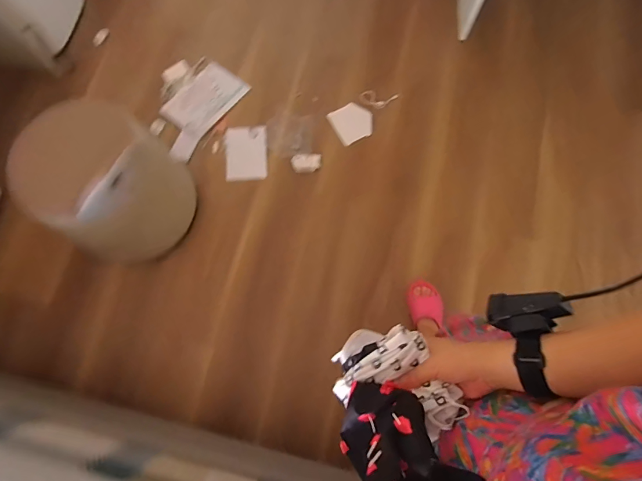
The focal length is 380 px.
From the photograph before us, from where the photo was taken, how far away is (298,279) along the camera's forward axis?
1.40m

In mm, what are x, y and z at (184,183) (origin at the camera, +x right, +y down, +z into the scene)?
(-491, -206, 1377)

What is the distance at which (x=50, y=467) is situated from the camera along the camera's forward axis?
70.4cm

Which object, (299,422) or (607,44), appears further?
(607,44)

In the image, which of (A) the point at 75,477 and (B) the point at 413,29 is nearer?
(A) the point at 75,477

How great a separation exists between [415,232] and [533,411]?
3.519 ft

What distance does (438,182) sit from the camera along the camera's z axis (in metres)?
1.44

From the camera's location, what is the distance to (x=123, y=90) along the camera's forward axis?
1.47 metres

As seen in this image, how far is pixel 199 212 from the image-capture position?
140.0 cm

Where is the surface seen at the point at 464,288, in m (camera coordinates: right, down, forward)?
(0.504, 0.170, 1.339)

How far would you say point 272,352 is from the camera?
1.33 m

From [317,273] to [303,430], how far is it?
52.3 cm

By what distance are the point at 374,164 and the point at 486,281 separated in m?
0.60

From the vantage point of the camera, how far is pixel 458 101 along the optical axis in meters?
1.50

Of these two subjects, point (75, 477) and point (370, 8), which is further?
point (370, 8)

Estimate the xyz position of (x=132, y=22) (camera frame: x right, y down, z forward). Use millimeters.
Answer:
(-862, -996, 1739)

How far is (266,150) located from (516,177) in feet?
3.09

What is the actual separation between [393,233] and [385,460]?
109.5 cm

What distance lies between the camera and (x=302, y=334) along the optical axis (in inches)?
53.12

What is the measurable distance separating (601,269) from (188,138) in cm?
161.5

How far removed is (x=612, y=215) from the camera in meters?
1.47

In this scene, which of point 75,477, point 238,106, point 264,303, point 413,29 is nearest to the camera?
point 75,477

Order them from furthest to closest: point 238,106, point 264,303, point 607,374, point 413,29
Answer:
1. point 413,29
2. point 238,106
3. point 264,303
4. point 607,374
